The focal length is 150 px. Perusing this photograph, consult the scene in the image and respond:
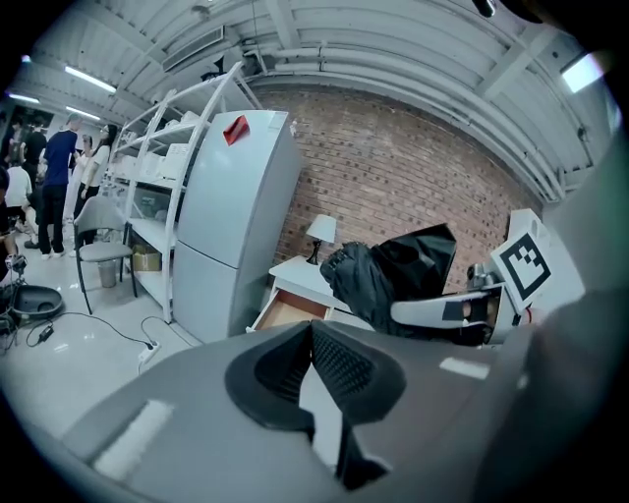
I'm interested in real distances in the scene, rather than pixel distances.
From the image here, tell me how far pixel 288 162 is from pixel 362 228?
755 millimetres

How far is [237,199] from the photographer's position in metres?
0.669

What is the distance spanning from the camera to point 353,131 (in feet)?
3.697

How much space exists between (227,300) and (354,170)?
1.338 metres

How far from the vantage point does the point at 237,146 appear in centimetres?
64.1

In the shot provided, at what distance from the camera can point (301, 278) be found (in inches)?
28.91

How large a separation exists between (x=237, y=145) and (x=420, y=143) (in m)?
1.535

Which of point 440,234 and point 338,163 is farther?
point 338,163

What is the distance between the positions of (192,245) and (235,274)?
34.6 cm

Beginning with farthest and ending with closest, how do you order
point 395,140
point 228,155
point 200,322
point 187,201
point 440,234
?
point 395,140
point 200,322
point 187,201
point 228,155
point 440,234

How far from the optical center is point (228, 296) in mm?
732

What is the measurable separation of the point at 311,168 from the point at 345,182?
32.7cm

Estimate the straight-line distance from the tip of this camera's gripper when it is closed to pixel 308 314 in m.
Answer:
0.775

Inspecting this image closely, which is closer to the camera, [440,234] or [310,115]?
[440,234]

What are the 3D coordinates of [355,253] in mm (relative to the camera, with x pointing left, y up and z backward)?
(-57, -6, -191)

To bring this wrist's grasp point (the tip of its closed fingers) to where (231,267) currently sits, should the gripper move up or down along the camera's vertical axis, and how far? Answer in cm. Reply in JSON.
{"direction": "down", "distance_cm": 4.2}

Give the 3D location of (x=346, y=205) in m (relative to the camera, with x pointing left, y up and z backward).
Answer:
(-0.286, 0.364, -1.192)

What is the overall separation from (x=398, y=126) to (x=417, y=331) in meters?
1.725

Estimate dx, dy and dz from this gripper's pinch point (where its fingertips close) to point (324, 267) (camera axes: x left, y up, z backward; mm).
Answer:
(-11, 26, -110)

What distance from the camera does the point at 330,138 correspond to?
1163 mm

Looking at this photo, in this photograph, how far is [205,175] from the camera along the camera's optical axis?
2.240ft

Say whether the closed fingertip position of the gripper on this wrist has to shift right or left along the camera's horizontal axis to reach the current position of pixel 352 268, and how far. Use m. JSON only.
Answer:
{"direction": "right", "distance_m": 0.043}

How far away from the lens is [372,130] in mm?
1099

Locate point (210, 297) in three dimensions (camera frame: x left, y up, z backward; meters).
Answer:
(0.595, -0.282, -0.752)

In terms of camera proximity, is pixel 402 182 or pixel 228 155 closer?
pixel 228 155

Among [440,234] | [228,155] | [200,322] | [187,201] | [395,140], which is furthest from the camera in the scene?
[395,140]

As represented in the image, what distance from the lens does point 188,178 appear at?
0.732 metres
